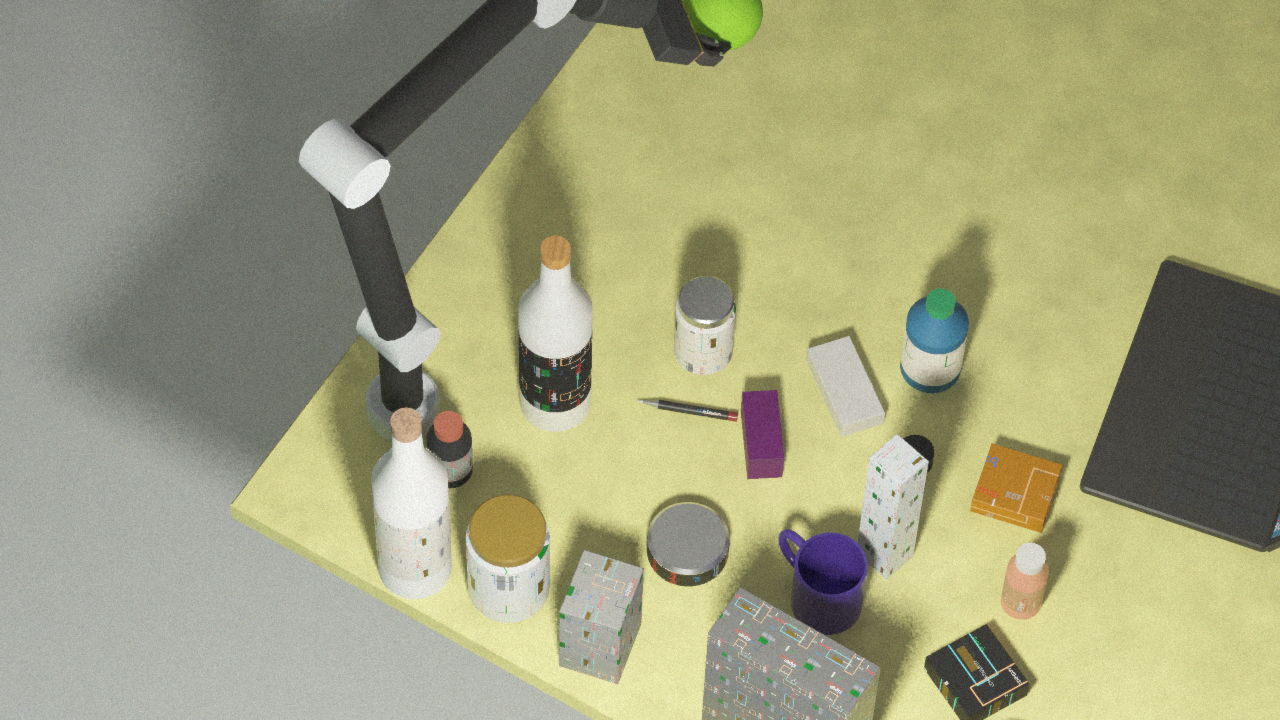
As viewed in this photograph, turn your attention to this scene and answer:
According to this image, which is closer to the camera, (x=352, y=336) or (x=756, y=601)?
(x=756, y=601)

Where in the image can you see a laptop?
[1198,411]

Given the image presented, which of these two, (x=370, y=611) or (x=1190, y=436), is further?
(x=370, y=611)

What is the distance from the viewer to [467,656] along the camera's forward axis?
15.982 ft

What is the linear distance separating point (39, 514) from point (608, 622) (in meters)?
1.196

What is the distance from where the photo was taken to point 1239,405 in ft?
14.005

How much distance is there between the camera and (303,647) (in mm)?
4874

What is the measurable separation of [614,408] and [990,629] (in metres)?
0.472

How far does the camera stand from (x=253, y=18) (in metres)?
5.349

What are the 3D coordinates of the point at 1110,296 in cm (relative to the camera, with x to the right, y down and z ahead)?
(50.8, -6.9, 435.1)

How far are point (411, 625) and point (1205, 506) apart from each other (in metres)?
1.119

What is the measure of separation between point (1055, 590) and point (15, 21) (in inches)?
72.91

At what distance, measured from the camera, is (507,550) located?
158.56 inches

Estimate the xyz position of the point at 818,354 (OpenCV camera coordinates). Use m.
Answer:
(0.189, -0.006, 4.278)

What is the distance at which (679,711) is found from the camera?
408.7 centimetres

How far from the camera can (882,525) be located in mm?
4089

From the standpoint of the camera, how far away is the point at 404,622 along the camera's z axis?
4893mm

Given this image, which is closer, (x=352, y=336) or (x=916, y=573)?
(x=916, y=573)

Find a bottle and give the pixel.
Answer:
(934,342)
